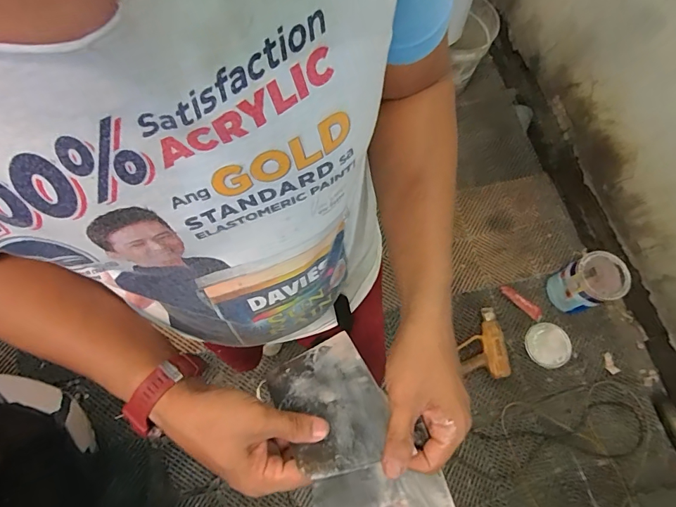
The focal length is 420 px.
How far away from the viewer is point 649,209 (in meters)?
1.561

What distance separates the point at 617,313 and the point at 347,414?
1766mm

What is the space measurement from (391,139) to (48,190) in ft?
0.914

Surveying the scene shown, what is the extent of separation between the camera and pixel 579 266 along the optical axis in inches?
55.63

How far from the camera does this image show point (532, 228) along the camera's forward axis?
1633 millimetres

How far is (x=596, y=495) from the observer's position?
1.330 meters

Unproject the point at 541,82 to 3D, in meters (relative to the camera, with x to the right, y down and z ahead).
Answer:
(0.905, -0.759, 1.914)

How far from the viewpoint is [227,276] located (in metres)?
0.360

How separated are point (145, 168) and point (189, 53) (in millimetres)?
74

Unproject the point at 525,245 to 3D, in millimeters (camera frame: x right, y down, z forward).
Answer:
(705, -29, 1613)

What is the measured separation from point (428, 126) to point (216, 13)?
0.246 m

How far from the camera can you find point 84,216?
250 millimetres

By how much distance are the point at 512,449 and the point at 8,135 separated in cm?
153.6

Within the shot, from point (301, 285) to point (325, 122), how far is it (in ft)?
0.608

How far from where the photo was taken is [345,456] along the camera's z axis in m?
0.363

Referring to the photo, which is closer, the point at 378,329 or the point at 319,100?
the point at 319,100

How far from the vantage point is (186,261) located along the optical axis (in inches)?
13.20

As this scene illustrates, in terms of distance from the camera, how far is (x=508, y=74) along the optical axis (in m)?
2.095

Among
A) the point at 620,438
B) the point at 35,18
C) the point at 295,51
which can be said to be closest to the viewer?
the point at 35,18

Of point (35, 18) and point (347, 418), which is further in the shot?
point (347, 418)

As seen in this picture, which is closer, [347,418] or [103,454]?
[347,418]

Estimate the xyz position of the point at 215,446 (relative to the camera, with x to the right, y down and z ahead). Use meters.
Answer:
(-0.101, 0.158, 0.339)

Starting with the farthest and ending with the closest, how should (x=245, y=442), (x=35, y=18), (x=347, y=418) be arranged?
1. (x=347, y=418)
2. (x=245, y=442)
3. (x=35, y=18)
